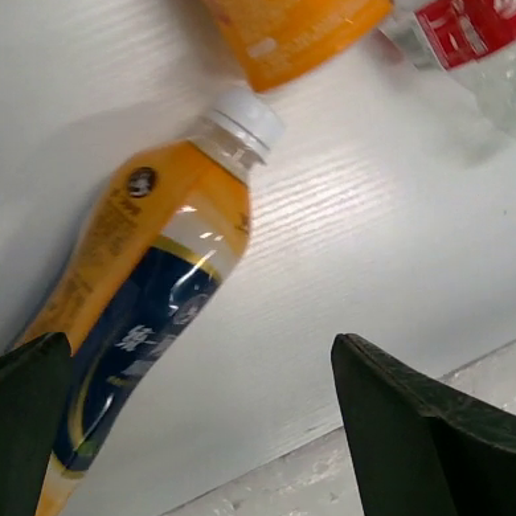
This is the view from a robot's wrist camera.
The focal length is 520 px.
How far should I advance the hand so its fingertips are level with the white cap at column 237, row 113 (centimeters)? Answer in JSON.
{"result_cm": 9.7}

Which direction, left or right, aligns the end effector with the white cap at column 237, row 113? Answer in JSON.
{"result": "right"}

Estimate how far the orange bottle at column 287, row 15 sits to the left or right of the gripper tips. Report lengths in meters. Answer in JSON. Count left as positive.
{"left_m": -0.030}

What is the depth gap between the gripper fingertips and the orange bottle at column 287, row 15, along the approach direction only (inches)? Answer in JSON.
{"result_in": 4.0}

